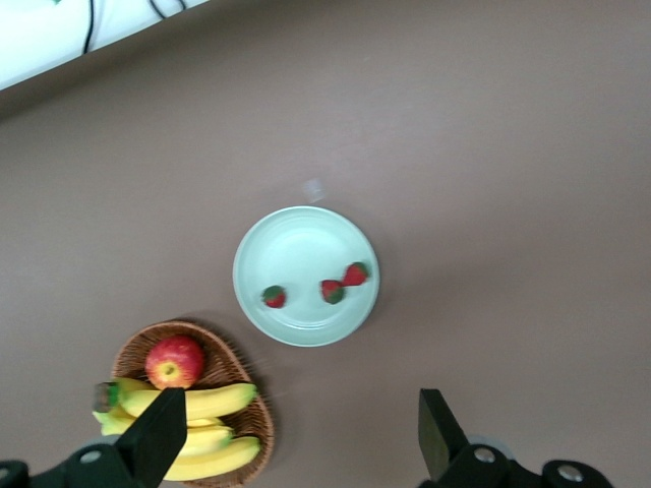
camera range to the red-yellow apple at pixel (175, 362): 53.4cm
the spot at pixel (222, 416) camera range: 59.6cm
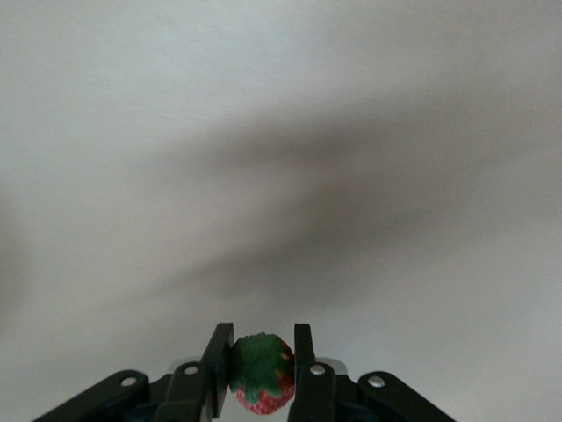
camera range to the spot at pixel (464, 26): 19.1cm
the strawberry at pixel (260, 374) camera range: 13.4cm
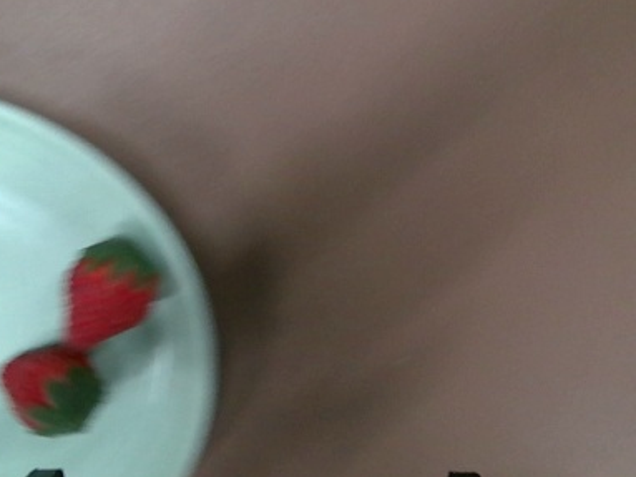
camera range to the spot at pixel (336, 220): 25.5cm
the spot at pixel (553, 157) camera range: 26.9cm
